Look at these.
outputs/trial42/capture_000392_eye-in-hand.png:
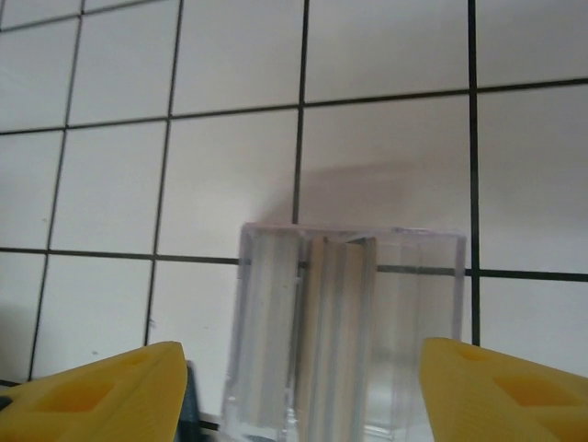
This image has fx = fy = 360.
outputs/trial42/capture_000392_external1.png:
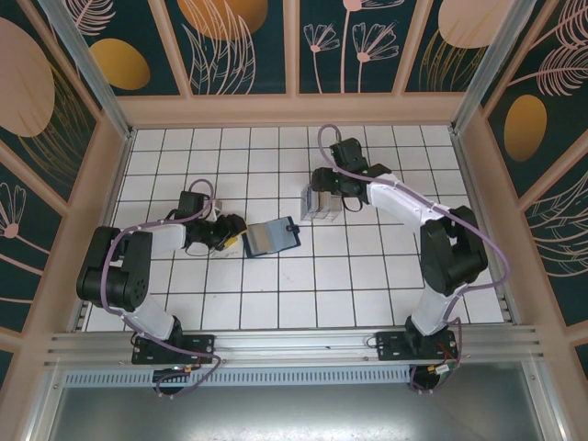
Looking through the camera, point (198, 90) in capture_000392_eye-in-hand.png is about 0.256 m away.
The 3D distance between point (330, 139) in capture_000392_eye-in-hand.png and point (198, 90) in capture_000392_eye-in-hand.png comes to 0.106 m.
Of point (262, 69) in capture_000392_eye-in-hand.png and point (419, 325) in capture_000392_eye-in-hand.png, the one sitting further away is point (262, 69) in capture_000392_eye-in-hand.png.
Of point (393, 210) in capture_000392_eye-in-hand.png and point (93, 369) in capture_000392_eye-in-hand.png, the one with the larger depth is point (393, 210) in capture_000392_eye-in-hand.png.
